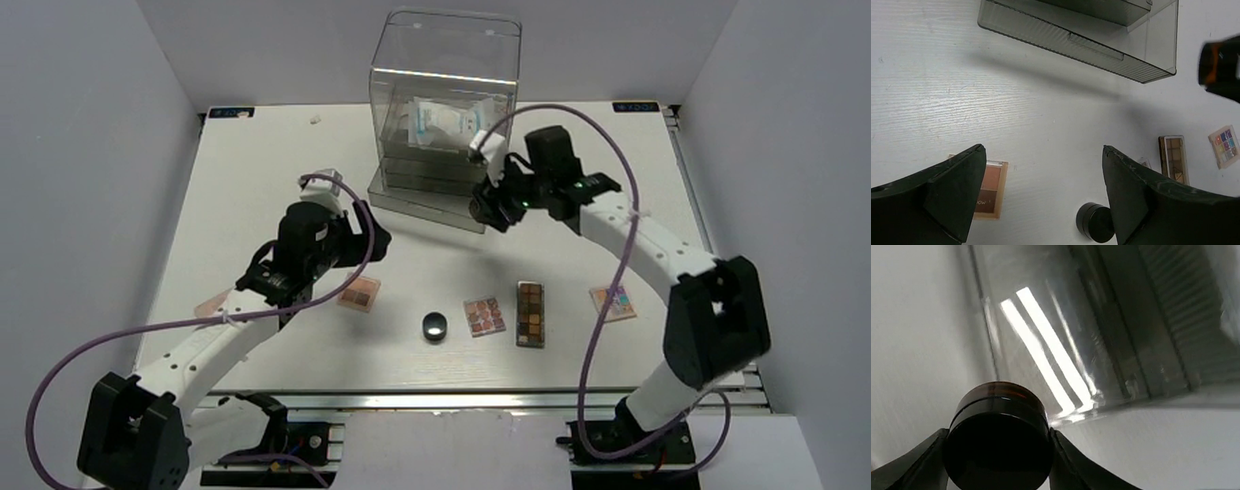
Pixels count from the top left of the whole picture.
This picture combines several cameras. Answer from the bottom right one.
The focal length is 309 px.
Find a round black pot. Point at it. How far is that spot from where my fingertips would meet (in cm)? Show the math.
Where the fingertips would meet: pixel (999, 437), depth ≈ 14.9 cm
Round black pot: pixel (998, 449), depth ≈ 12.7 cm
Ahead = object depth - fingertip depth = 12.7 - 14.9 = -2.2 cm
Right of the fingertips ≈ 0.0 cm
Down from the fingertips ≈ 0.3 cm
Straight-line distance = √(ahead² + right² + down²) = √((-2.2)² + 0.0² + 0.3²) = 2.2 cm
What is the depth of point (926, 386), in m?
0.29
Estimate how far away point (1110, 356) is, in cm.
29.8
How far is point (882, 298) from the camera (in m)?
0.29
